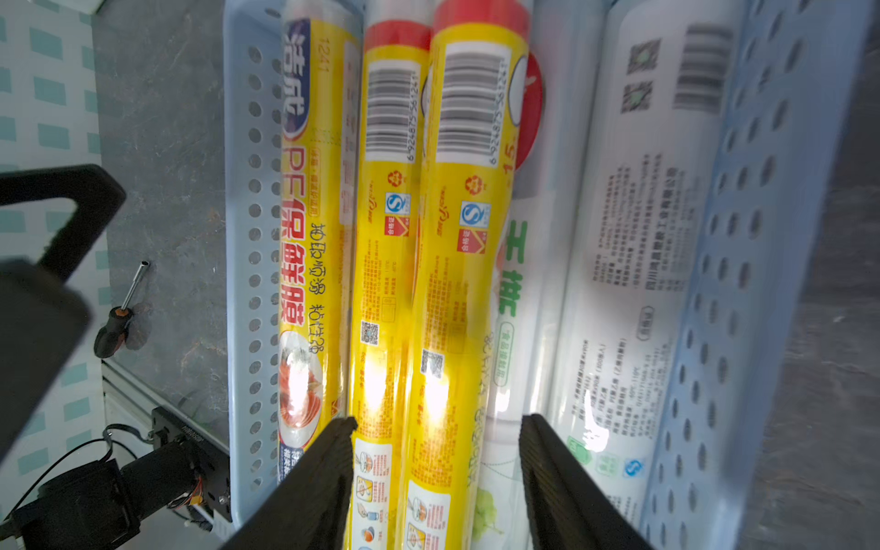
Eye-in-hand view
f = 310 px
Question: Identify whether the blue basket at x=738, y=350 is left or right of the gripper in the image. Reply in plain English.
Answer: The side of the gripper that the blue basket at x=738, y=350 is on is the right.

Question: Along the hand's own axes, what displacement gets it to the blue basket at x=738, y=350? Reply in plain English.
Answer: The TCP reaches the blue basket at x=738, y=350 after a tool-frame translation of 9.5 centimetres right, 2.3 centimetres up and 1.4 centimetres forward.

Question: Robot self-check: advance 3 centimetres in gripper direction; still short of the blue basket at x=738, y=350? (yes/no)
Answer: no

